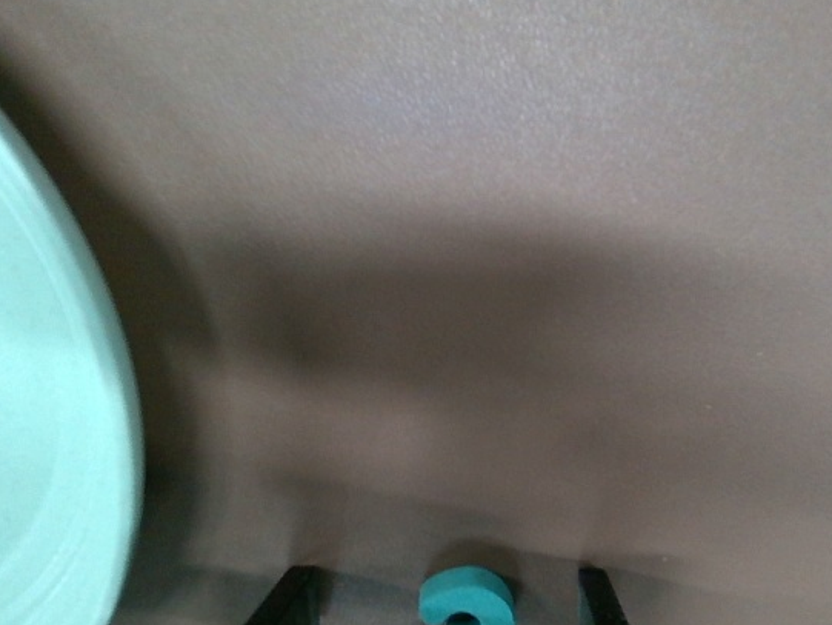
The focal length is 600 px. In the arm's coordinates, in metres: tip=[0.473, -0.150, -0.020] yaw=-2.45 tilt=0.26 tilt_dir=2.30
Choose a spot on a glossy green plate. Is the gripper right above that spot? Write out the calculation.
Glossy green plate: at (65, 430)
Going straight down, the gripper lands at: (447, 594)
Gap right in the picture ≈ -0.078 m
Gap up in the picture ≈ 0.061 m
Picture right, in the arm's axes = (cos(yaw), sin(yaw)) = (cos(-2.45), sin(-2.45)) = (-0.770, -0.638)
Picture up, in the arm's axes = (-sin(yaw), cos(yaw)) = (0.638, -0.770)
Move = gap right * picture right + gap up * picture up = -0.078 * (-0.770, -0.638) + 0.061 * (0.638, -0.770) = (0.099, 0.003) m
Target = tip + move = (0.473, -0.150) + (0.099, 0.003) = (0.572, -0.147) m
Length of the move = sqrt(0.099^2 + 0.003^2) = 0.099 m
Lined up (within 0.02 m)? 0.099 >= 0.02, so no
